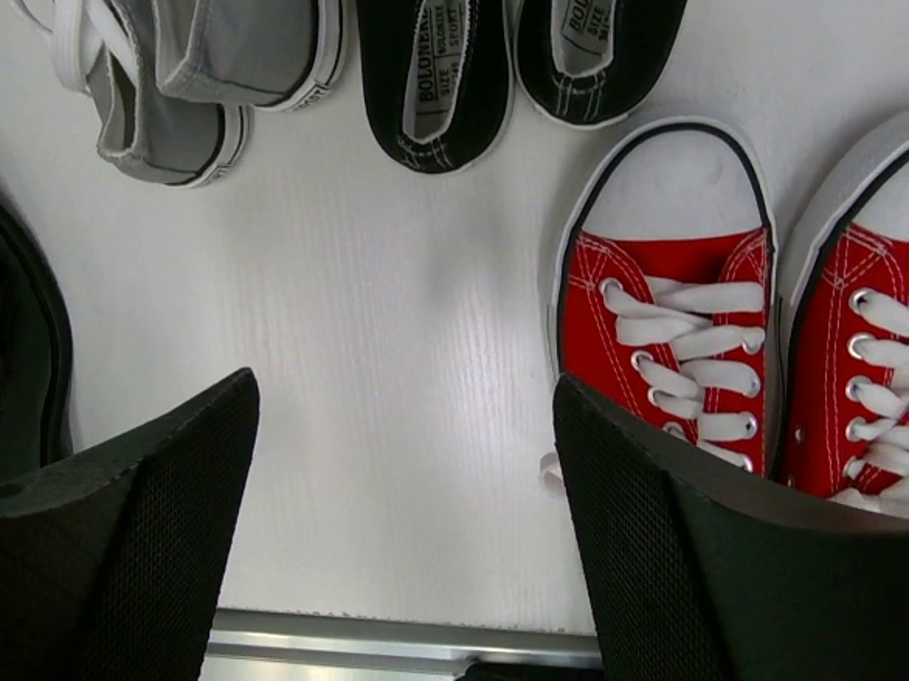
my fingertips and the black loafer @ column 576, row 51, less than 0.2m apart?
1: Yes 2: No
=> 1
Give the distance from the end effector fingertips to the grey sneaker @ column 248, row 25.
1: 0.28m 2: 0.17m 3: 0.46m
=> 2
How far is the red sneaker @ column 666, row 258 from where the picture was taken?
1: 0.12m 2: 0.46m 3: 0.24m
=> 3
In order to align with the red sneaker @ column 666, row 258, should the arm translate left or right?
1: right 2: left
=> 1
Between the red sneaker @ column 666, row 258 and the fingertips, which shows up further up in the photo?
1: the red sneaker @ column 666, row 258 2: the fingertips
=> 1
